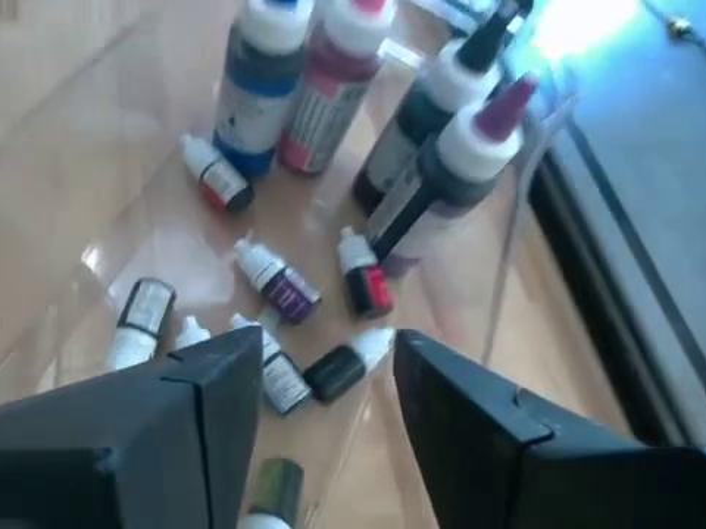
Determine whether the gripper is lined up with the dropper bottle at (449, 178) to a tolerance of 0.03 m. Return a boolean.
false
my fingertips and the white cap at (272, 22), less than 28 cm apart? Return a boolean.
true
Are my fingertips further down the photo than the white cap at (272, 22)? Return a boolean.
True.
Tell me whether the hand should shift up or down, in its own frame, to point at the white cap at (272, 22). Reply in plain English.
In gripper coordinates, the vertical direction toward the white cap at (272, 22) is up.
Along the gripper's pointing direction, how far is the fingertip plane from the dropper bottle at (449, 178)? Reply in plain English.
The remaining forward travel before the fingers are even with the dropper bottle at (449, 178) is 9.2 cm.
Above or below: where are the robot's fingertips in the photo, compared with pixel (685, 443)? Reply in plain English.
In the photo, the robot's fingertips are above pixel (685, 443).
